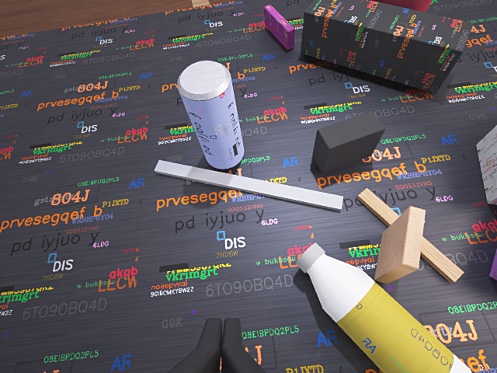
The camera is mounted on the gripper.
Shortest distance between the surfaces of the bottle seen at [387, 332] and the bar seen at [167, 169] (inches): 2.2
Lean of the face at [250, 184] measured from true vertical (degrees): 90
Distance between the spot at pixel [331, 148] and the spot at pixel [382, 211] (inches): 3.7
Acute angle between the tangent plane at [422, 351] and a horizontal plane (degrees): 6
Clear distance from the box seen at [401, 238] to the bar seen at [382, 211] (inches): 0.2
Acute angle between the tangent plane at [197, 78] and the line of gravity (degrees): 90
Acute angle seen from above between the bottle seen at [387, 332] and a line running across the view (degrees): 48
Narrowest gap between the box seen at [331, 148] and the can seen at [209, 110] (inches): 3.6
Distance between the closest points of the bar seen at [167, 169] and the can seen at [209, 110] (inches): 0.2
